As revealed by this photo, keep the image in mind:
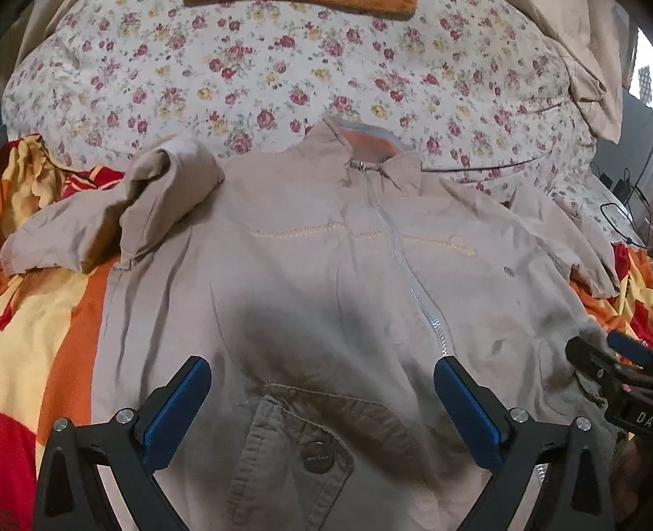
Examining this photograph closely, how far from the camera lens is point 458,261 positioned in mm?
241

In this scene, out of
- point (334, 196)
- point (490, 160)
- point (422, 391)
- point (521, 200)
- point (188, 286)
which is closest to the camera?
point (422, 391)

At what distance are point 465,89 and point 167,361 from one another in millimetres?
594

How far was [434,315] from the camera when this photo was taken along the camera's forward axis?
176 mm

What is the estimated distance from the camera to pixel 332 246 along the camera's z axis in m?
0.21

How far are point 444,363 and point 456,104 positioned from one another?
0.47 metres

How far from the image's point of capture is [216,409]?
0.358 feet

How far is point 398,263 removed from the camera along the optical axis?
220 mm

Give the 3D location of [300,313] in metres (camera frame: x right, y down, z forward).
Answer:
(-0.016, 0.028, 0.156)

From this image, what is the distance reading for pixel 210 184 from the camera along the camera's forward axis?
0.26 meters

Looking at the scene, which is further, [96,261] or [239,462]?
[96,261]

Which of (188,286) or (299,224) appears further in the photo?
(299,224)

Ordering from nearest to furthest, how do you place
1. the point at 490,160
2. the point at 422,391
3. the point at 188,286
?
1. the point at 422,391
2. the point at 188,286
3. the point at 490,160

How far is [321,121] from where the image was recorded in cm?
33.7

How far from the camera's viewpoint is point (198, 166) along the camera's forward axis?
7.82 inches

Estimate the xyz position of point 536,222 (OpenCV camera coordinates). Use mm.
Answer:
(303, -67, 299)

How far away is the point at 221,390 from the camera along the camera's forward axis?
0.381ft

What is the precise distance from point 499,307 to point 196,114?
434mm

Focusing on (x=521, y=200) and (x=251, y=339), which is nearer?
(x=251, y=339)

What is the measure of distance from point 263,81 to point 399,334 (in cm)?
37.5

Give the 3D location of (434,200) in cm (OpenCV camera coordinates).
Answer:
(14.4, -8.8, 33.2)

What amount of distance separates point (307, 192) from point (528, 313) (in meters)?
0.25

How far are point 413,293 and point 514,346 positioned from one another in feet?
0.30
